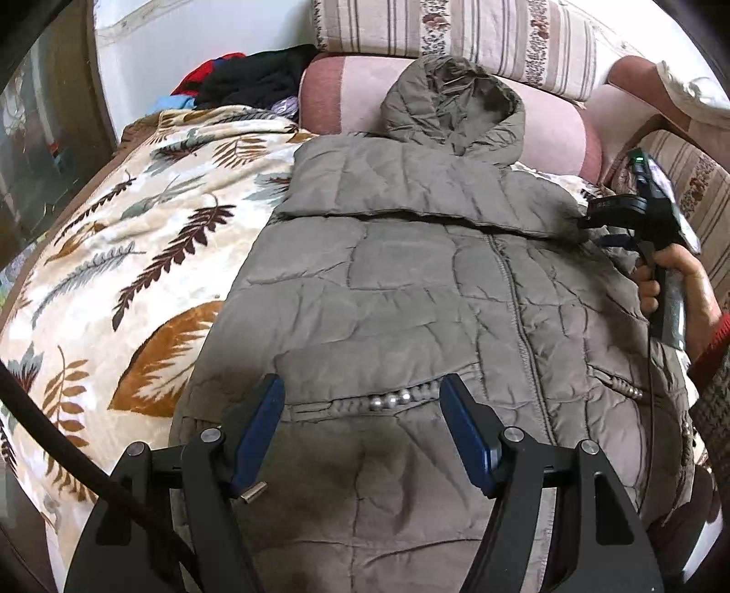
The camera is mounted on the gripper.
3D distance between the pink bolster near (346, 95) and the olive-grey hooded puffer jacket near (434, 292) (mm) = 517
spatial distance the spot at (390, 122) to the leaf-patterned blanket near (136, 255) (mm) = 452
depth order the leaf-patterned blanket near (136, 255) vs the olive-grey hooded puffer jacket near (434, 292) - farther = leaf-patterned blanket
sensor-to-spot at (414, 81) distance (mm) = 367
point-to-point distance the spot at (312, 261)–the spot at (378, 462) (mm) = 172
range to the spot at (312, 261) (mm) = 245
